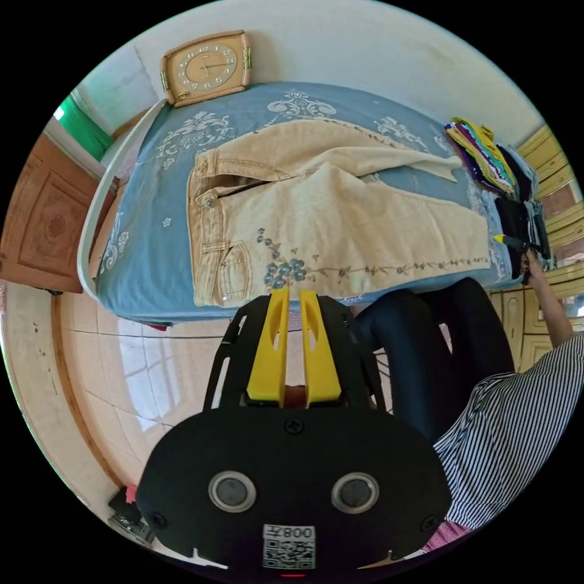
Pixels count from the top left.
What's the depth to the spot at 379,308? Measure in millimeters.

388 millimetres, roughly.

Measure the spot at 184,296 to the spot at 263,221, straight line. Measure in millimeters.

Around 218 millimetres, point to point.

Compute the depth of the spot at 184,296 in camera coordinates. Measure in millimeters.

I'd say 305 millimetres.

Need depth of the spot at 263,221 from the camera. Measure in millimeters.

Close to 312 millimetres.

